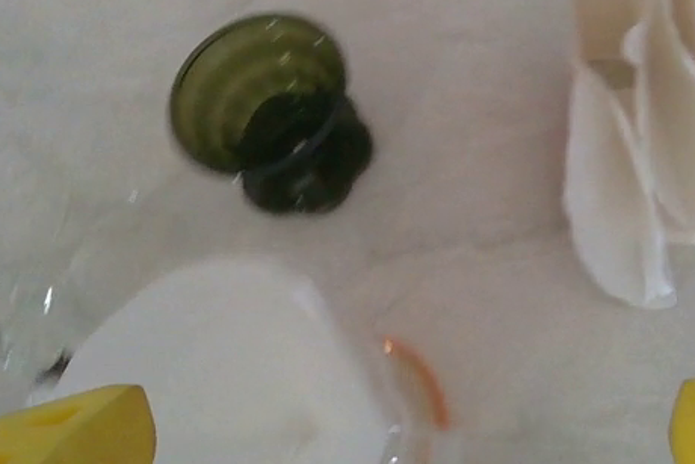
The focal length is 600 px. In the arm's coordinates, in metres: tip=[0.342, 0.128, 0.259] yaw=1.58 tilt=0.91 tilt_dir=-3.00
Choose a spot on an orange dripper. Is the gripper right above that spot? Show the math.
Orange dripper: pixel (417, 408)
Where the gripper would land: (486, 451)
Offset right in the picture ≈ -0.037 m
Offset up in the picture ≈ 0.021 m
Picture right, in the arm's axes = (cos(yaw), sin(yaw)) = (cos(1.58), sin(1.58)) = (-0.009, 1.000)
Picture up, in the arm's axes = (-sin(yaw), cos(yaw)) = (-1.000, -0.009)
Move = offset right × picture right + offset up × picture up = -0.037 × (-0.009, 1.000) + 0.021 × (-1.000, -0.009) = (-0.021, -0.037) m
New position = tip + move = (0.342, 0.128) + (-0.021, -0.037) = (0.321, 0.091) m
Length of the move = √((-0.021)² + (-0.037)²) = 0.043 m
Lined up (within 0.02 m)? 0.043 ≥ 0.02, so no
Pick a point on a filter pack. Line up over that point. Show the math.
Filter pack: pixel (641, 129)
Where the gripper would land: (486, 451)
Offset right in the picture ≈ 0.086 m
Offset up in the picture ≈ 0.139 m
Picture right, in the arm's axes = (cos(yaw), sin(yaw)) = (cos(1.58), sin(1.58)) = (-0.009, 1.000)
Picture up, in the arm's axes = (-sin(yaw), cos(yaw)) = (-1.000, -0.009)
Move = offset right × picture right + offset up × picture up = 0.086 × (-0.009, 1.000) + 0.139 × (-1.000, -0.009) = (-0.140, 0.085) m
New position = tip + move = (0.342, 0.128) + (-0.140, 0.085) = (0.202, 0.213) m
Length of the move = √((-0.140)² + 0.085²) = 0.164 m
Lined up before the move (within 0.02 m)? 0.164 ≥ 0.02, so no
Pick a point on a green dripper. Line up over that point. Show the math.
Green dripper: pixel (272, 114)
Where the gripper would land: (486, 451)
Offset right in the picture ≈ -0.117 m
Offset up in the picture ≈ 0.192 m
Picture right, in the arm's axes = (cos(yaw), sin(yaw)) = (cos(1.58), sin(1.58)) = (-0.009, 1.000)
Picture up, in the arm's axes = (-sin(yaw), cos(yaw)) = (-1.000, -0.009)
Move = offset right × picture right + offset up × picture up = -0.117 × (-0.009, 1.000) + 0.192 × (-1.000, -0.009) = (-0.191, -0.119) m
New position = tip + move = (0.342, 0.128) + (-0.191, -0.119) = (0.151, 0.009) m
Length of the move = √((-0.191)² + (-0.119)²) = 0.225 m
Lined up before the move (within 0.02 m)? 0.225 ≥ 0.02, so no
